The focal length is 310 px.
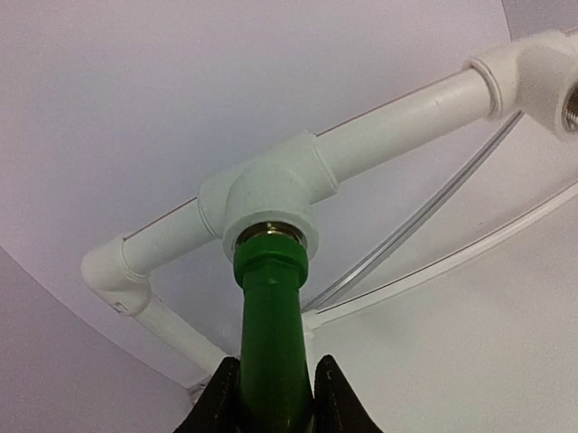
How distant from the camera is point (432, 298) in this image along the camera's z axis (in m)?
0.448

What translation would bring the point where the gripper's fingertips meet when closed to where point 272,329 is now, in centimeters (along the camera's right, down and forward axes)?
(-0.3, -1.7, -0.8)

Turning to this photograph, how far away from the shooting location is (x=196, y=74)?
370 millimetres

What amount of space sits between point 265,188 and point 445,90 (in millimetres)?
96

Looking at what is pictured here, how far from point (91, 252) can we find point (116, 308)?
4.3 centimetres

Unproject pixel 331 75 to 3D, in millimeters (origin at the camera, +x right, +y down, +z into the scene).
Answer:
(79, -211, 444)

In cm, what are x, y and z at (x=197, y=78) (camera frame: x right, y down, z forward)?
(-11.1, -17.6, 37.2)

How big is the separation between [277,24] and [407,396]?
1.822ft

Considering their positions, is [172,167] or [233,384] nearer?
[233,384]

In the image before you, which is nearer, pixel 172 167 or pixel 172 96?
pixel 172 96

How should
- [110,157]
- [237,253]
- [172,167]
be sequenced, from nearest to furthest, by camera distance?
1. [237,253]
2. [110,157]
3. [172,167]

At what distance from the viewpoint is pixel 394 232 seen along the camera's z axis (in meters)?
0.613

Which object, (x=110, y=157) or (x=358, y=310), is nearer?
(x=110, y=157)

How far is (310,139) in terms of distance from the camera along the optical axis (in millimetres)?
137

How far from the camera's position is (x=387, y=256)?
0.564 metres

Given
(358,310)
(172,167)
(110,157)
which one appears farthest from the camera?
(358,310)

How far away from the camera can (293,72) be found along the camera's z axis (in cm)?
41.9

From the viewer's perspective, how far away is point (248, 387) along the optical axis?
0.232ft

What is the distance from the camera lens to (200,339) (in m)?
0.234

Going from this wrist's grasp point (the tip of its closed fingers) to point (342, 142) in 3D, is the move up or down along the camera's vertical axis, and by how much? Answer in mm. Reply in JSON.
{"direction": "up", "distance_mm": 83}

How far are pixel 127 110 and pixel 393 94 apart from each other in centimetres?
43.4

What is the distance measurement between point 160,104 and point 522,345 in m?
0.591

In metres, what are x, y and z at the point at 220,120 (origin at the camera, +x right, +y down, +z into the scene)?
(-0.083, -0.124, 0.406)

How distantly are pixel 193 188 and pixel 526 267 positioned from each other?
533 millimetres

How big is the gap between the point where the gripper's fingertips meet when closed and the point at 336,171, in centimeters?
8.5

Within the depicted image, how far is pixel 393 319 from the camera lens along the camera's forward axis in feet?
1.503

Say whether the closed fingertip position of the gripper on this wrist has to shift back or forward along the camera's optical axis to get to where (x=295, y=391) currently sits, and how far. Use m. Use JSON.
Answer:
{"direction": "back", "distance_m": 0.023}
